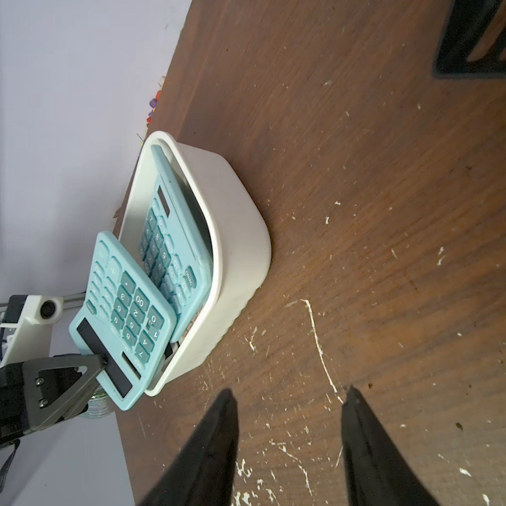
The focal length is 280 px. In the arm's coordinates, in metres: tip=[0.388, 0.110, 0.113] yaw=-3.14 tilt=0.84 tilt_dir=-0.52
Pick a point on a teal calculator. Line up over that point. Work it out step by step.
Teal calculator: pixel (122, 325)
Where the gripper would land: (410, 325)
Offset right in the image ≈ -0.236 m
Offset up in the image ≈ -0.037 m
Image right, in the arm's axes = (cos(yaw), sin(yaw)) = (cos(-3.14), sin(-3.14)) = (-1.000, -0.002)
Image up, in the arm's axes = (-sin(yaw), cos(yaw)) = (0.002, -1.000)
Move = offset right * image right + offset up * image up = -0.236 * (-1.000, -0.002) + (-0.037) * (0.002, -1.000) = (0.236, 0.037) m
New position = tip + move = (0.388, 0.110) + (0.236, 0.037) = (0.624, 0.147) m
Length of the move = sqrt(0.236^2 + 0.037^2) = 0.239 m
Lined up before moving (within 0.02 m)? 0.239 >= 0.02, so no
